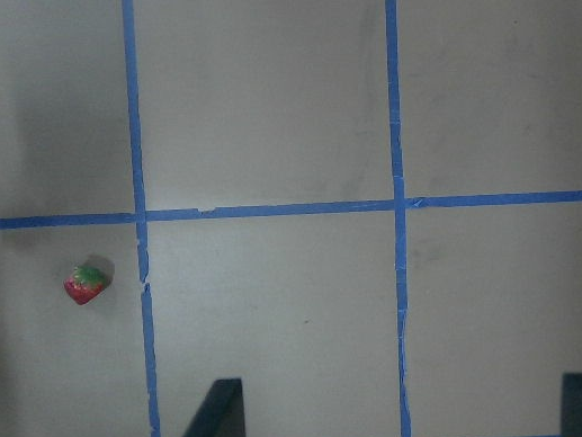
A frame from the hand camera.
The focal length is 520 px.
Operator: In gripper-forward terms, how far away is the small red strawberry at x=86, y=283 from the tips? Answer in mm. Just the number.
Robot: 301
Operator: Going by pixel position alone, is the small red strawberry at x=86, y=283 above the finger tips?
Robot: yes
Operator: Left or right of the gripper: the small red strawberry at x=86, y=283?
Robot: left
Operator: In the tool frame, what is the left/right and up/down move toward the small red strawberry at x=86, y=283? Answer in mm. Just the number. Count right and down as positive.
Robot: (-260, 49)
